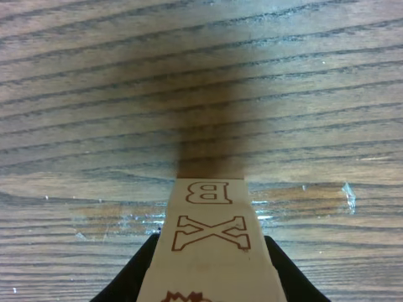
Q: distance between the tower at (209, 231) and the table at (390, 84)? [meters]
Roughly 0.093 meters
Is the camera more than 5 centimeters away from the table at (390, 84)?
Yes
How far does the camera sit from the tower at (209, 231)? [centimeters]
Roughly 7.9 centimeters
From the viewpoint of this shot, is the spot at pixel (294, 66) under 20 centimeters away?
Yes
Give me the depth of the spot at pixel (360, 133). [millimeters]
Roughly 111 millimeters
